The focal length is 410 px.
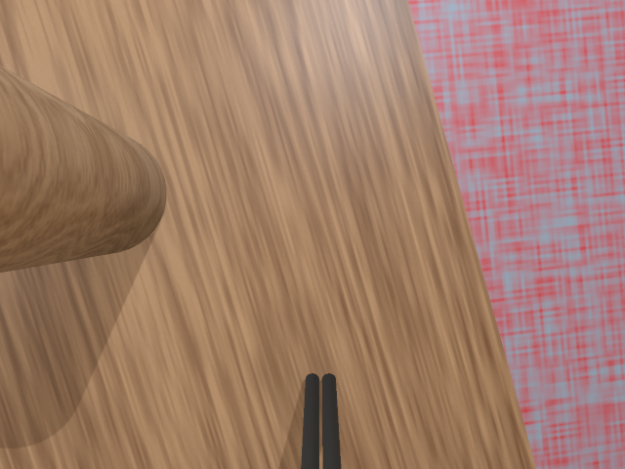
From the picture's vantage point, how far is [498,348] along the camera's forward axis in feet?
0.454

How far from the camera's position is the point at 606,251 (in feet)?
0.460

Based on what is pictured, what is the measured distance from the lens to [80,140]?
0.077 metres

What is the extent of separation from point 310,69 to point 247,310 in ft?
0.260

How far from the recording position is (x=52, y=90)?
127 millimetres

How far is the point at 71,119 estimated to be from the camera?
0.254 ft

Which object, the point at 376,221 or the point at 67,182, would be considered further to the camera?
the point at 376,221

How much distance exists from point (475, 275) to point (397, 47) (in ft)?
0.257

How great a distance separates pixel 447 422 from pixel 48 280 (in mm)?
136

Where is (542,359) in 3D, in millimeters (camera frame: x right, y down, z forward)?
(78, 42, 140)

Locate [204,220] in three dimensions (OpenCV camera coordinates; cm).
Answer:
(-3.4, -0.4, 13.1)

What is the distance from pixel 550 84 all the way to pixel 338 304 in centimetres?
10.1

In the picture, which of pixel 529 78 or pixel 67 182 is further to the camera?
pixel 529 78

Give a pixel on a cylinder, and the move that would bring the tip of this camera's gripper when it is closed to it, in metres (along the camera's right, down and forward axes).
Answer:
[68,182], offset (-0.044, -0.058, -0.061)

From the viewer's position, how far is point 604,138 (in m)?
0.139

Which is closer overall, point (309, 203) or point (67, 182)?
point (67, 182)

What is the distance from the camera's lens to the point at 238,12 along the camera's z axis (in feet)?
0.427

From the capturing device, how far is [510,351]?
0.139m
